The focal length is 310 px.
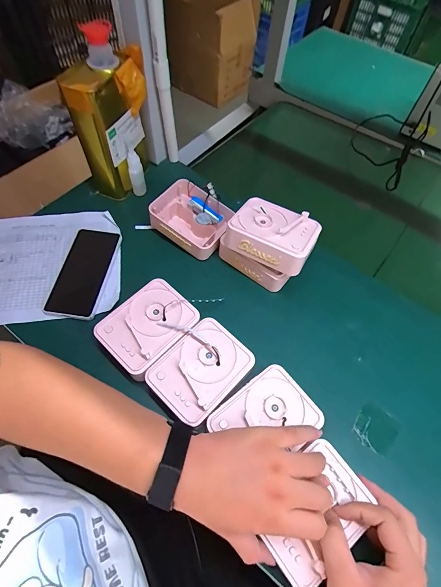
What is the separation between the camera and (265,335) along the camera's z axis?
54.9cm

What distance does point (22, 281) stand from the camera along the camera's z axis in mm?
500

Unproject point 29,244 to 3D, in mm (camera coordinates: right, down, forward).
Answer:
(-322, -82, 531)

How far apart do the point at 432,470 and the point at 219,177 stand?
0.712 m

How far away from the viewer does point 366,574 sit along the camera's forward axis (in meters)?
0.294

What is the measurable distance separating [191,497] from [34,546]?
16.9cm

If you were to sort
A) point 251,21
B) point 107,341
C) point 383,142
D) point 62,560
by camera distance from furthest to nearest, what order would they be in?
point 251,21
point 383,142
point 107,341
point 62,560

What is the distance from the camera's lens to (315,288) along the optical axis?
54.4 centimetres

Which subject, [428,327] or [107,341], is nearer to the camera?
[107,341]

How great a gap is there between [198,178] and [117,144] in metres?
0.250

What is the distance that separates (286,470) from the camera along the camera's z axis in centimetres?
30.0

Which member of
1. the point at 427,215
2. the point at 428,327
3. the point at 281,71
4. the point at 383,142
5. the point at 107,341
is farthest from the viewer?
the point at 281,71

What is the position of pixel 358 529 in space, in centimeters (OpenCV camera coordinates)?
(15.0, 25.7, 34.2)

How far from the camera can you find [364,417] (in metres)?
0.437

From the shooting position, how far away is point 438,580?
0.355 meters

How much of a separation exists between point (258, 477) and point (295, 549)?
0.115 m

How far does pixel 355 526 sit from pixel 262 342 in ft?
0.902

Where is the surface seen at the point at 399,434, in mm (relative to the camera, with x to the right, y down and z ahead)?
(243, 192, 428)

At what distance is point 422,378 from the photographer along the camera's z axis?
18.70 inches

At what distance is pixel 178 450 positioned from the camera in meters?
0.294

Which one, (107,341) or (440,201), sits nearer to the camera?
(107,341)

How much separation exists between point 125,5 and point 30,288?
44.4 cm

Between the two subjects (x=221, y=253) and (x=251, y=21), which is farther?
(x=251, y=21)
